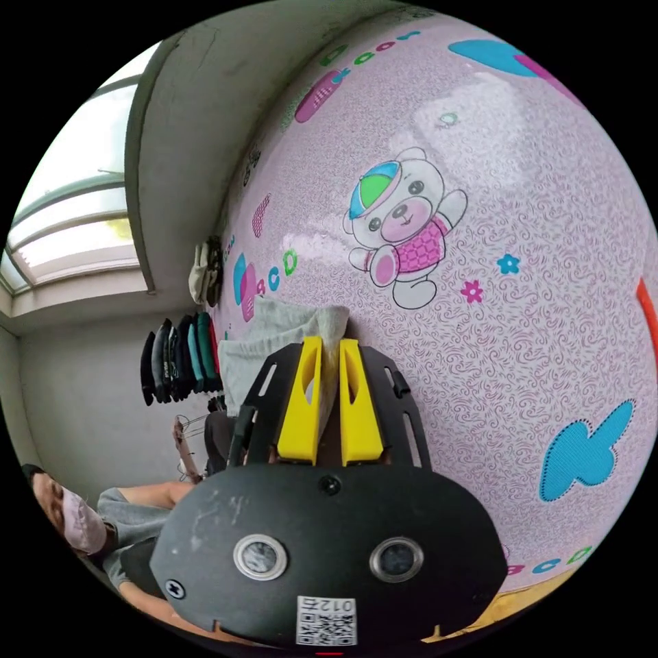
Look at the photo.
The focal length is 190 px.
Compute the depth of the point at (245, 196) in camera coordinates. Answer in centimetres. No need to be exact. About 47 cm from the camera.
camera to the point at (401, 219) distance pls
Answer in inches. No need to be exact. It's about 6 in away.
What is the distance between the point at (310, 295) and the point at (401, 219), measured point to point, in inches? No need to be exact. Around 6 in, point to point.
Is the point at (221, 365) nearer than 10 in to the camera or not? Nope.
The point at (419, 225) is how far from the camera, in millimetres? Looks like 137 mm.
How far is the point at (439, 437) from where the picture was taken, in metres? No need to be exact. That's 0.14 m.
